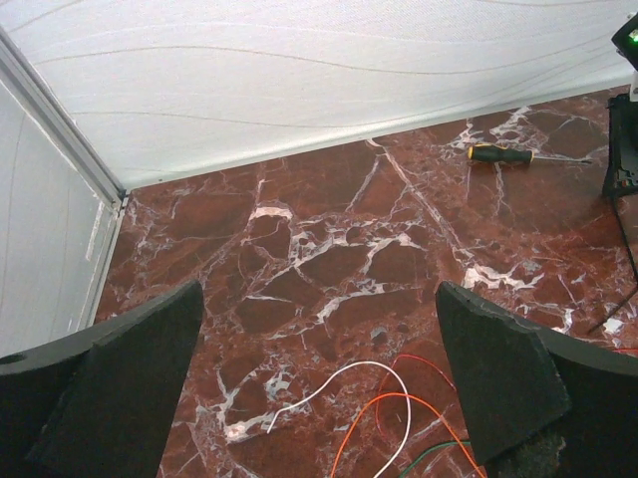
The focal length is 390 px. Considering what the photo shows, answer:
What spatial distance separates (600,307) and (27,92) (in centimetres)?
73.9

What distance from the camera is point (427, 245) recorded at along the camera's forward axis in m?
0.479

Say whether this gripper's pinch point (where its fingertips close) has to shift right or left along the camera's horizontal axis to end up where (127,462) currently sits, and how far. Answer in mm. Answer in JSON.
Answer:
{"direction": "left", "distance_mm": 41}

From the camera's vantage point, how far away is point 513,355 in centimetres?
9.1

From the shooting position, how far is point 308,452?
0.356 m

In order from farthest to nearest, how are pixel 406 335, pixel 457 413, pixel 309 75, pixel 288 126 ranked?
pixel 288 126, pixel 309 75, pixel 406 335, pixel 457 413

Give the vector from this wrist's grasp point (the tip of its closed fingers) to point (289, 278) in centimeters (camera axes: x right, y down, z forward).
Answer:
(-3.1, 2.9, 33.3)

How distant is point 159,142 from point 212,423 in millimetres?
439

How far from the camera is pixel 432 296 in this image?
1.426ft

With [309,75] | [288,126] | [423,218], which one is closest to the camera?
[423,218]

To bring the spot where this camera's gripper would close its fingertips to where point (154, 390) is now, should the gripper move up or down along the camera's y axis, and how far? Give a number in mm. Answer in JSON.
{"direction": "down", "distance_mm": 24}

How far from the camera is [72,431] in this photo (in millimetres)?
73

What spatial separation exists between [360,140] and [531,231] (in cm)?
29.2

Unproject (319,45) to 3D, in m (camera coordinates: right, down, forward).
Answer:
(-0.001, -0.272, 0.540)

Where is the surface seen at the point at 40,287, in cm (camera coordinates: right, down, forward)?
(-35.5, 6.0, 49.0)

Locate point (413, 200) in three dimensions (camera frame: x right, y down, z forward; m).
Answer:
(0.126, -0.054, 0.530)

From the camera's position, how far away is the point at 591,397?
0.214 ft

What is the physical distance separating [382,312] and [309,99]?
34.9cm

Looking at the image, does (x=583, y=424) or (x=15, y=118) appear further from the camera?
(x=15, y=118)

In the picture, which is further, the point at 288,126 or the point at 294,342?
the point at 288,126

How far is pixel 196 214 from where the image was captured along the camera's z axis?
1.911 feet

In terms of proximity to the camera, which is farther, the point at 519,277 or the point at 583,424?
the point at 519,277

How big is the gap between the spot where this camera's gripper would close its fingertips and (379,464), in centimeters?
26.8

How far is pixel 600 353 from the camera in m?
0.081

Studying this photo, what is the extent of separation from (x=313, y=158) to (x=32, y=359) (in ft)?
1.862

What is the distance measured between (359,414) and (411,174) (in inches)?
13.42

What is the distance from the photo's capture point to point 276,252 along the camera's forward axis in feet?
1.678
